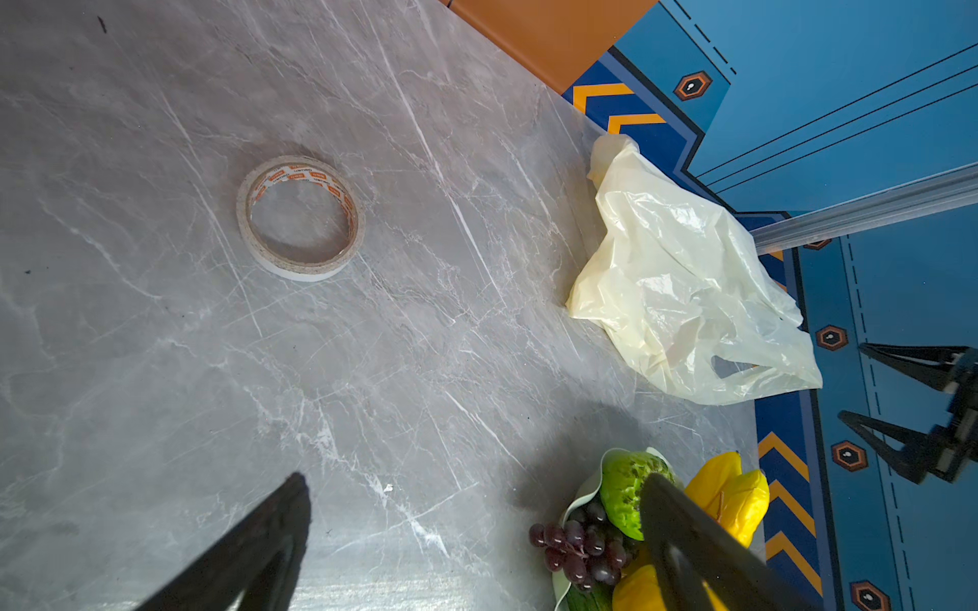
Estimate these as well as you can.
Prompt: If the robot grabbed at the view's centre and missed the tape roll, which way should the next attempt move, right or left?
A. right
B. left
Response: B

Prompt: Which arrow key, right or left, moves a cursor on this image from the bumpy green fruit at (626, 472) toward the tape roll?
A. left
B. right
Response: A

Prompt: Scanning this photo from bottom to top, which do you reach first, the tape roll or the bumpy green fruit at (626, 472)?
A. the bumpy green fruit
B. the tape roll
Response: A

